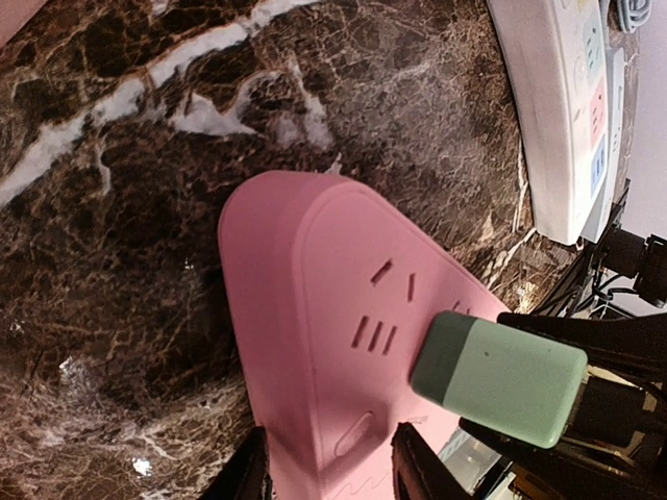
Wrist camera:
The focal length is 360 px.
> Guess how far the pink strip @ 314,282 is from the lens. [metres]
It's roughly 0.065 m from the lens.
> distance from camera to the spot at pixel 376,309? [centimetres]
7.8 cm.
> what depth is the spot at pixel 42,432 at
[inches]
Close to 2.8 in.
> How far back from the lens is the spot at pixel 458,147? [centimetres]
Looks like 12.9 cm.
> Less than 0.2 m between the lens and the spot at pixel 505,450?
Yes
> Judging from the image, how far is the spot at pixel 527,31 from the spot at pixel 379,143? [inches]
I get 3.2 in.
